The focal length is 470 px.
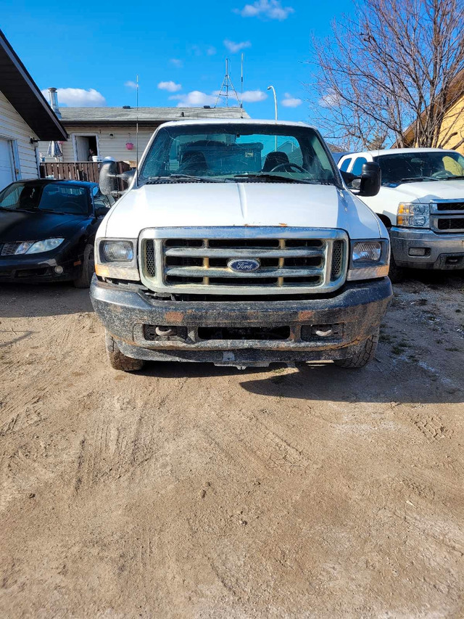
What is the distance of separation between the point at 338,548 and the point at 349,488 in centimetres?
46

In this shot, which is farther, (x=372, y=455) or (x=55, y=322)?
(x=55, y=322)

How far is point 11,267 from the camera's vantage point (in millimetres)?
5941

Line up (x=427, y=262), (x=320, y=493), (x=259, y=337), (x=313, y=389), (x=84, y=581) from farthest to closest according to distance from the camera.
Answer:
(x=427, y=262), (x=313, y=389), (x=259, y=337), (x=320, y=493), (x=84, y=581)

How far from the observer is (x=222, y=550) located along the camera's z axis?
2098 millimetres

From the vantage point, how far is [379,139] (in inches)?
574

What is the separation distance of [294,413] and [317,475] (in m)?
0.72

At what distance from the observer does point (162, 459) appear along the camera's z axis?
9.13 ft

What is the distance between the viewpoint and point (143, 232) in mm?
3039

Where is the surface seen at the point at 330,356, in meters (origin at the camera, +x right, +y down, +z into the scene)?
(0.67, 0.32, 3.19)

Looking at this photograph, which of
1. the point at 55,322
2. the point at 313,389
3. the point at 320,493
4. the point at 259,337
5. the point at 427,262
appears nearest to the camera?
the point at 320,493

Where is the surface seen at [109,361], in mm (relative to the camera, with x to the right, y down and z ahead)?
(-1008, 425, 3871)

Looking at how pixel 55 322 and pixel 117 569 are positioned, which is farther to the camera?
pixel 55 322

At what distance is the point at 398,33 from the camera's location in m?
12.0

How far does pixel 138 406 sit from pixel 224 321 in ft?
3.29

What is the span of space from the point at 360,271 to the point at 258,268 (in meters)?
0.72

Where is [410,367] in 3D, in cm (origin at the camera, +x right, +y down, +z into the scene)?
(158, 51, 415)

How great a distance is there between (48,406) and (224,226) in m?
1.84

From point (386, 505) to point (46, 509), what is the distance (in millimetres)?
1720

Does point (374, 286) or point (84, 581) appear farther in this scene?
point (374, 286)

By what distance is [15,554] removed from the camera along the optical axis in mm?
2072

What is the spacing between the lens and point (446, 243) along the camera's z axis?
6418 mm

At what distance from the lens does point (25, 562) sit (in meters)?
2.03
